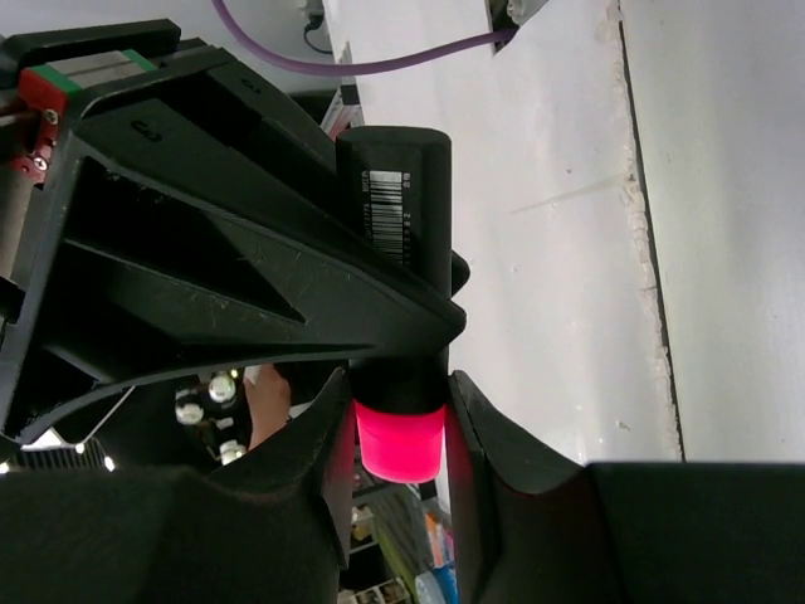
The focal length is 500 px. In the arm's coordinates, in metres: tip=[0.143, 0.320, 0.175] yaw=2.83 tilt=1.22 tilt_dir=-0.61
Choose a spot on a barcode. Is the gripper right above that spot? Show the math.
Barcode: pixel (384, 183)
Spot straight below the gripper: right of the picture
Error right in the picture ≈ 0.009 m (measured parallel to the ground, though from here the point appears left of the landing spot)
Error up in the picture ≈ 0.064 m
Picture right, in the arm's axes = (cos(yaw), sin(yaw)) = (cos(2.83), sin(2.83)) = (-0.952, 0.307)
Picture up, in the arm's axes = (-sin(yaw), cos(yaw)) = (-0.307, -0.952)
Move = error right * picture right + error up * picture up = 0.009 * (-0.952, 0.307) + 0.064 * (-0.307, -0.952) = (-0.028, -0.058) m
Goal = tip + move = (0.143, 0.320) + (-0.028, -0.058) = (0.115, 0.262) m
Length of the move = sqrt((-0.028)^2 + (-0.058)^2) = 0.064 m
Lined up (within 0.02 m)? 0.064 >= 0.02, so no
